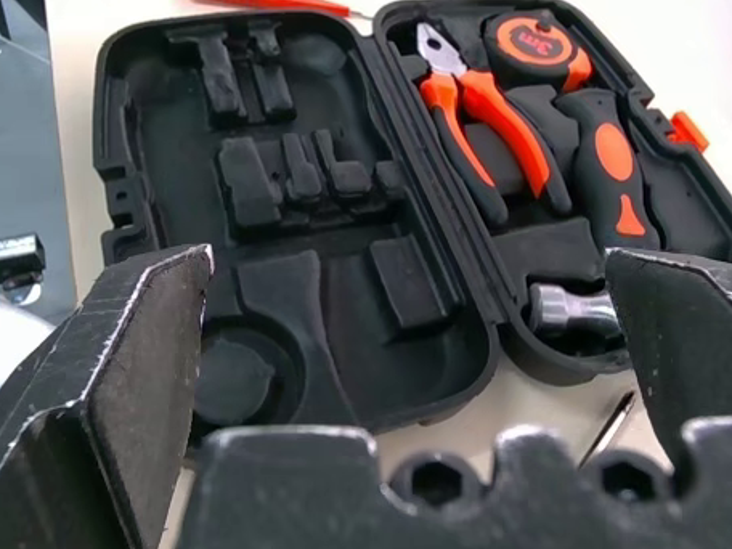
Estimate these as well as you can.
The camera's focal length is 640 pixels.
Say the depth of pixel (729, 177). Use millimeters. roughly 351mm
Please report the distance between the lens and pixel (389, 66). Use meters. roughly 0.34m
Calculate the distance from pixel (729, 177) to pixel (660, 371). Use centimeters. roughly 32cm
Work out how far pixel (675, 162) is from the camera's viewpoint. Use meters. roughly 0.33m
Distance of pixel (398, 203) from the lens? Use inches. roughly 12in
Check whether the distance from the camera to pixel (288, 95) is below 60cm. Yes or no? yes
